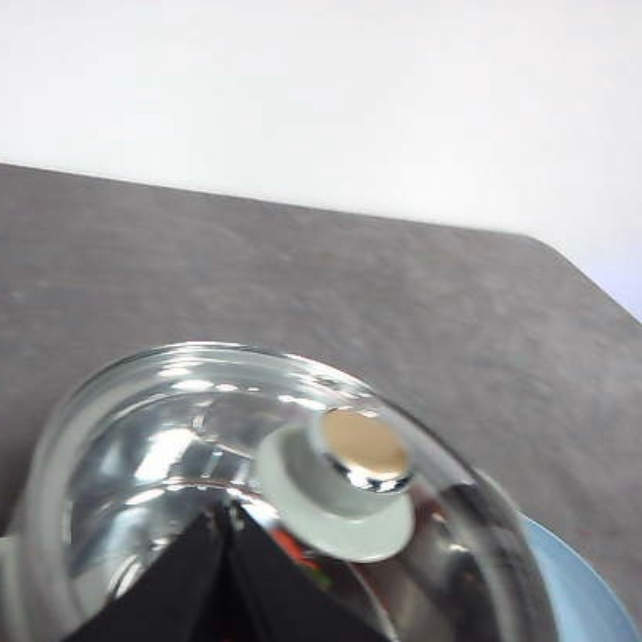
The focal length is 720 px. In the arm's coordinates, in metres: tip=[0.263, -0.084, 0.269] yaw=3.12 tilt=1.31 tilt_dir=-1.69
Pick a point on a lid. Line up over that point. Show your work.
Lid: at (166, 459)
Where the gripper would land: below the picture
Gap right in the picture ≈ 0.020 m
Gap up in the picture ≈ 0.181 m
Picture right, in the arm's axes = (cos(yaw), sin(yaw)) = (cos(3.12), sin(3.12)) = (-1.000, 0.022)
Picture up, in the arm's axes = (-sin(yaw), cos(yaw)) = (-0.022, -1.000)
Move = gap right * picture right + gap up * picture up = 0.020 * (-1.000, 0.022) + 0.181 * (-0.022, -1.000) = (-0.024, -0.181) m
Target = tip + move = (0.263, -0.084) + (-0.024, -0.181) = (0.239, -0.265) m
Distance to move = sqrt((-0.024)^2 + (-0.181)^2) = 0.183 m
Lined up before the move (within 0.02 m)? 0.183 >= 0.02, so no
